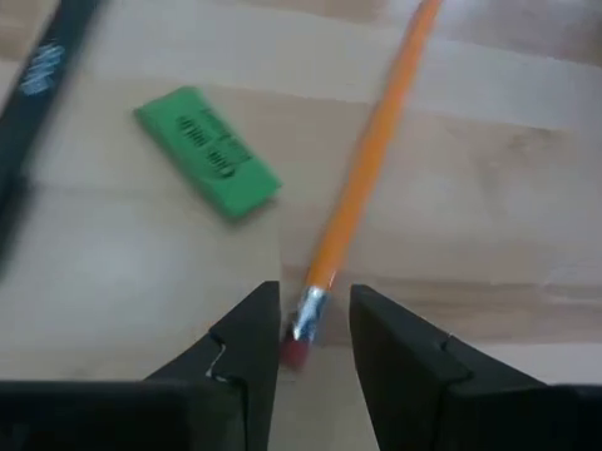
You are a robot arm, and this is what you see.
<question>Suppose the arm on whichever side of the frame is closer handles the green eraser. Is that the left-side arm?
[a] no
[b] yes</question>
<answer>[b] yes</answer>
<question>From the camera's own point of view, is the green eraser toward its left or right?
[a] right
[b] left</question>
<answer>[b] left</answer>
